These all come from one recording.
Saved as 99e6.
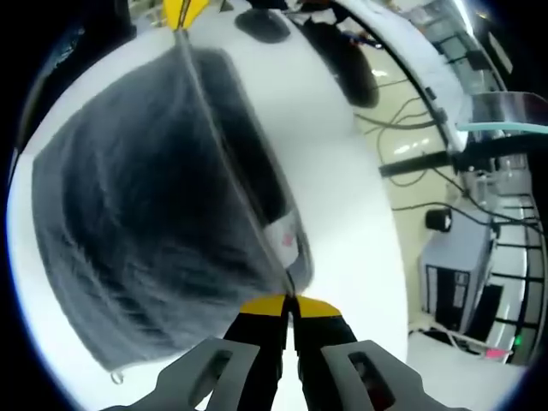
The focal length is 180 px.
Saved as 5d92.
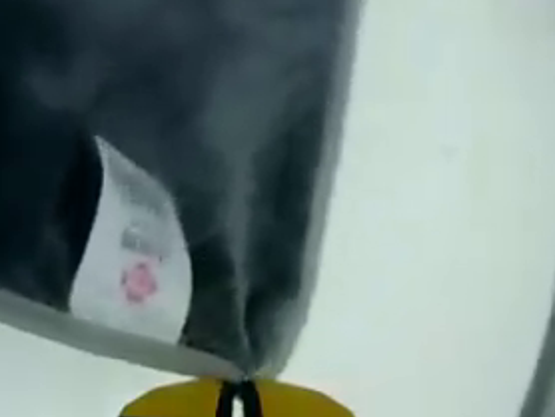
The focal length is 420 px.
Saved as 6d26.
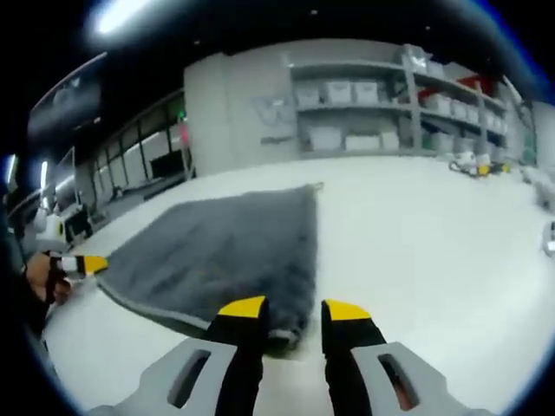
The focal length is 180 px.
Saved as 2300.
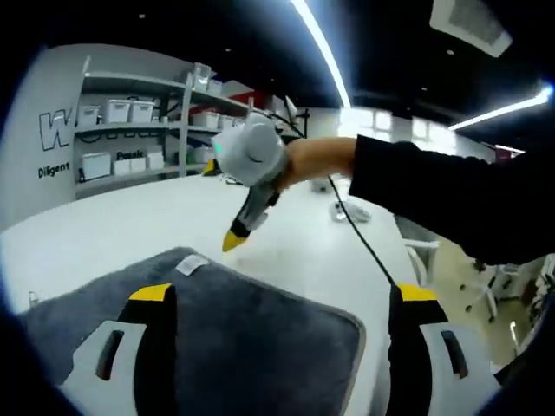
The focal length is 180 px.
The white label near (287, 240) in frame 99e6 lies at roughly 17.7 cm from the camera.
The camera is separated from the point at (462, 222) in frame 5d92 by 34.1 cm.
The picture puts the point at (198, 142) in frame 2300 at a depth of 307.4 cm.
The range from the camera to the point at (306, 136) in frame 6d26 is 225.5 cm.
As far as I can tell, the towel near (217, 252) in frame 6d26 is 22.1 cm from the camera.
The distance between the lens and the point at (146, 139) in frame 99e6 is 12.8 cm.
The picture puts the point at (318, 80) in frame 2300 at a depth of 357.2 cm.
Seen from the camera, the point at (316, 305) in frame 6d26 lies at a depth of 13.5 cm.
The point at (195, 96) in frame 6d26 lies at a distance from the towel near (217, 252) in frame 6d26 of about 311.0 cm.
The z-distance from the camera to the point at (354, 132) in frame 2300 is 495.4 cm.
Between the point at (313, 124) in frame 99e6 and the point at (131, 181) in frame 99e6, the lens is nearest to the point at (131, 181) in frame 99e6.
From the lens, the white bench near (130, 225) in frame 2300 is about 34.6 cm away.
